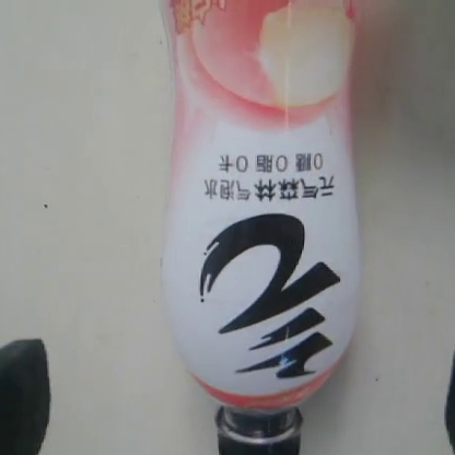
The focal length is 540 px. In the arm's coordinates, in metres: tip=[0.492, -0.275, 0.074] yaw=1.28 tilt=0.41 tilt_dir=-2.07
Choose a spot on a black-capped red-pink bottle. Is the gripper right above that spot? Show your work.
Black-capped red-pink bottle: at (263, 264)
Going straight down, the gripper lands at: (306, 318)
Error right in the image ≈ -0.012 m
Error up in the image ≈ 0.016 m
Image right, in the arm's axes = (cos(yaw), sin(yaw)) = (cos(1.28), sin(1.28)) = (0.287, 0.958)
Image up, in the arm's axes = (-sin(yaw), cos(yaw)) = (-0.958, 0.287)
Move = error right × image right + error up × image up = -0.012 × (0.287, 0.958) + 0.016 × (-0.958, 0.287) = (-0.019, -0.007) m
Target = tip + move = (0.492, -0.275) + (-0.019, -0.007) = (0.473, -0.282) m
Distance to move = √((-0.019)² + (-0.007)²) = 0.02025 m
Lined up (within 0.02 m)? 0.02025 ≥ 0.02, so no
